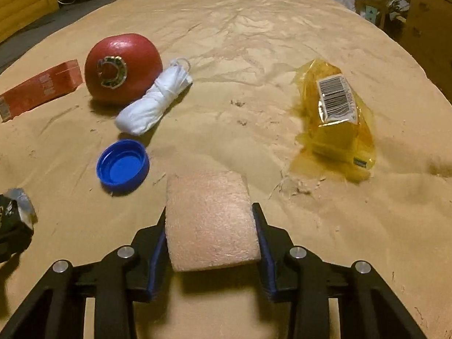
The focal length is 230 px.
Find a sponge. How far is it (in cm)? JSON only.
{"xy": [210, 219], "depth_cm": 8.8}
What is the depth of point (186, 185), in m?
0.102
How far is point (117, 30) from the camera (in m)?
0.411
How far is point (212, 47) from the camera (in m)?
0.292
